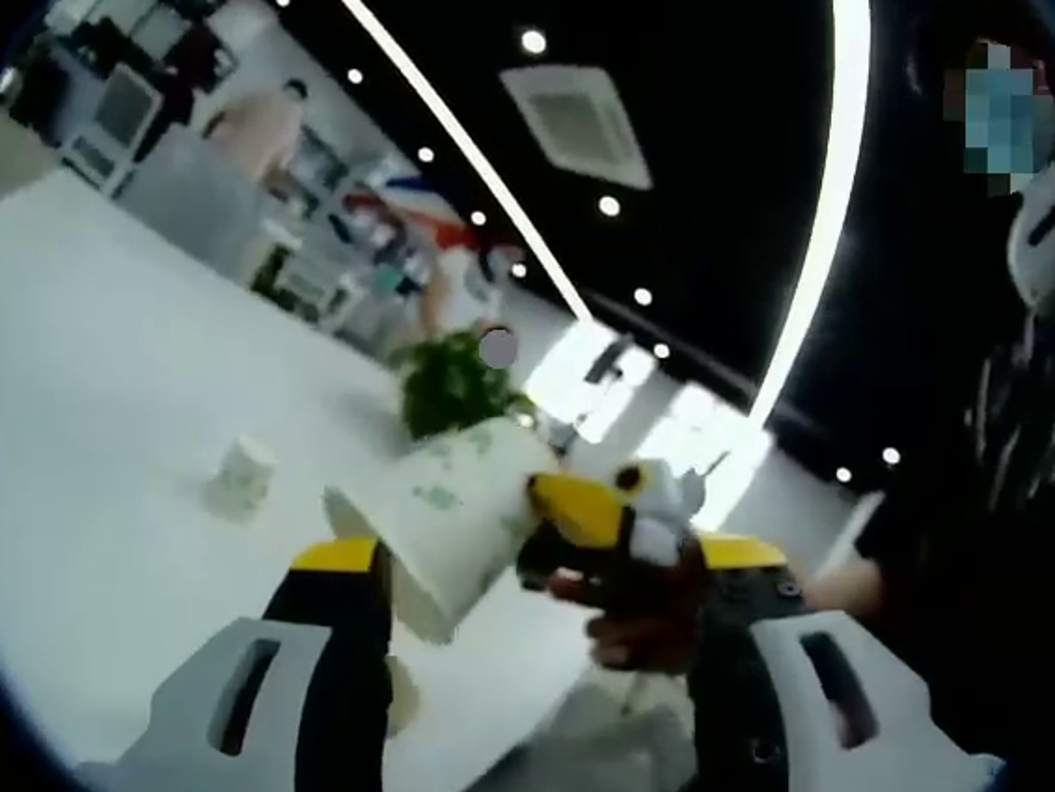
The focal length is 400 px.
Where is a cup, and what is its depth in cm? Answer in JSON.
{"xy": [452, 515], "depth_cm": 12.4}
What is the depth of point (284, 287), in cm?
242.7
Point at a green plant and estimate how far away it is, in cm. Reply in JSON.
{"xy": [452, 386], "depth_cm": 78.5}
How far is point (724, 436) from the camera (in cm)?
479.7
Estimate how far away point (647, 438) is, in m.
5.159
